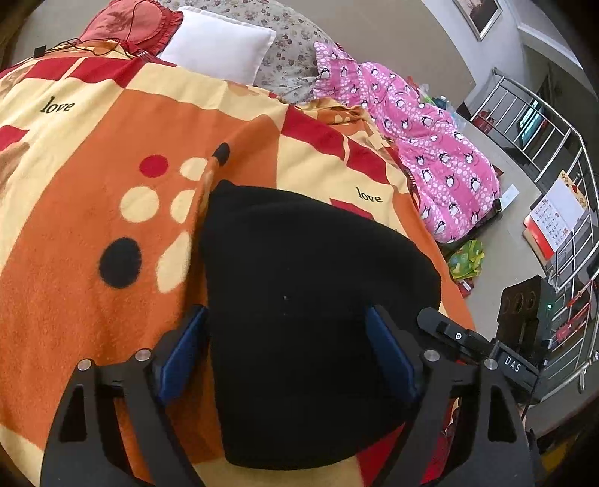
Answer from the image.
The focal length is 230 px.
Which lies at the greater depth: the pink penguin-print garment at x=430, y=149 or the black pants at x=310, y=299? pink penguin-print garment
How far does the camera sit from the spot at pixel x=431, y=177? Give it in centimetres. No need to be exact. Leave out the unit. 75
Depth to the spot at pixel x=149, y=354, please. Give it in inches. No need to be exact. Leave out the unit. 3
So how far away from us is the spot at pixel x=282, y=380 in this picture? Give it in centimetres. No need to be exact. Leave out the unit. 10
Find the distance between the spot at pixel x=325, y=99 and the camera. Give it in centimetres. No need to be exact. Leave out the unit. 69
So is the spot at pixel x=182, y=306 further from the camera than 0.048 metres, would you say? yes
